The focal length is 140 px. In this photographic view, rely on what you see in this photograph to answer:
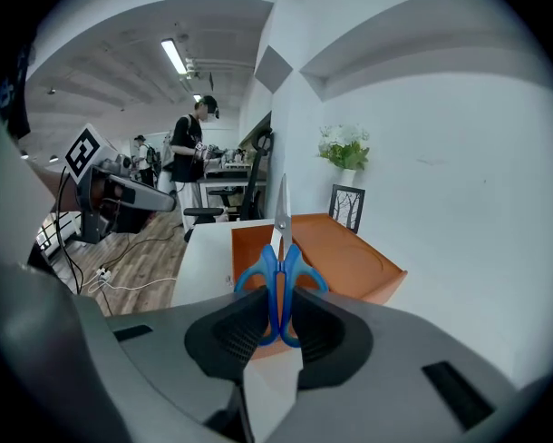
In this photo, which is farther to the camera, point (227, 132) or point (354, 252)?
point (227, 132)

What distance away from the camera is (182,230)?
6.042ft

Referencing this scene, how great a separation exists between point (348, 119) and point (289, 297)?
2.300 feet

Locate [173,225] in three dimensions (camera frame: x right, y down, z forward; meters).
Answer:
(-1.687, 0.069, 1.943)

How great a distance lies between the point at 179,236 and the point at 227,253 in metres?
1.884

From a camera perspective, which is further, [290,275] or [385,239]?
[385,239]

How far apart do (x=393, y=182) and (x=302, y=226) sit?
34.5cm

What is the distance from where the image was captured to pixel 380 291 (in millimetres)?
148

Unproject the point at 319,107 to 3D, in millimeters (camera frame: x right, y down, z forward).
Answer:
(245, -657, 630)

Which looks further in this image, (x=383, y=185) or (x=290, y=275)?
(x=383, y=185)

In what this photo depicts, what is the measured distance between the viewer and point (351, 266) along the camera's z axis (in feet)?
0.653

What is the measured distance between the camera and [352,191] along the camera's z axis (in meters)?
0.424

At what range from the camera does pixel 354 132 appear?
1.015ft

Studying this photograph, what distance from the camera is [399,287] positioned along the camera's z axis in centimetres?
22.7

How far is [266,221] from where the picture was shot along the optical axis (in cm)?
48.1

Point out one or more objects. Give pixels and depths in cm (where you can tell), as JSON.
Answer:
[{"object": "container", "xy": [336, 251], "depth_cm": 23.6}, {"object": "scissors", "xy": [279, 272]}]

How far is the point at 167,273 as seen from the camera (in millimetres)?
1101
